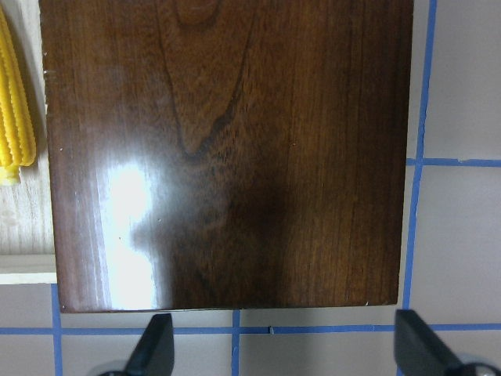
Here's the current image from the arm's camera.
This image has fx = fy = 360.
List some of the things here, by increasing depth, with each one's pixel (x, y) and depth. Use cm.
brown wooden board: [203, 153], 27.2 cm
light wooden tray: [27, 247], 47.3 cm

